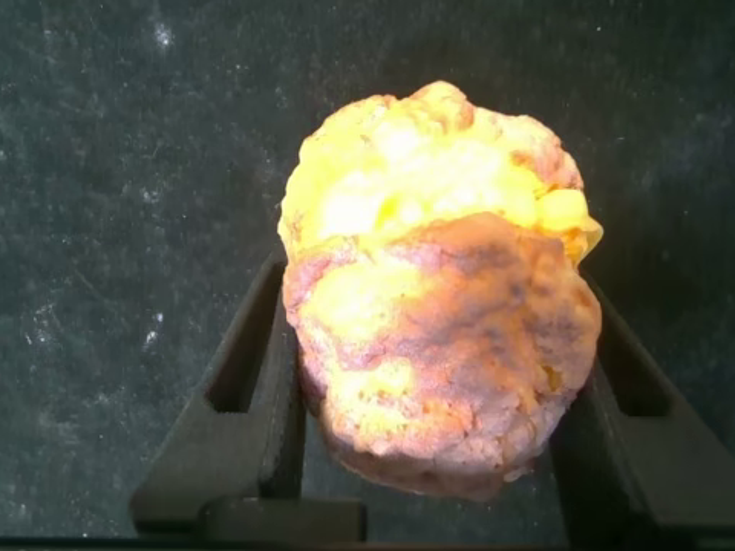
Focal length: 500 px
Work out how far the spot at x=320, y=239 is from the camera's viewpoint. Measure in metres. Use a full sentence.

Looking through the camera, the spot at x=320, y=239 is about 0.10 metres away.

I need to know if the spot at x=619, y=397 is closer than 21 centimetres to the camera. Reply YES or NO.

YES.

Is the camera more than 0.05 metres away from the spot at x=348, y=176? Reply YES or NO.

YES.

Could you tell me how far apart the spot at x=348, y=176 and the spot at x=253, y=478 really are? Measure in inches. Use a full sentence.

The real-world distance between the spot at x=348, y=176 and the spot at x=253, y=478 is approximately 2 inches.

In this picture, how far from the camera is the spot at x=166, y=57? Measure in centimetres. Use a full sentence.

From the lens, the spot at x=166, y=57 is about 11 centimetres away.

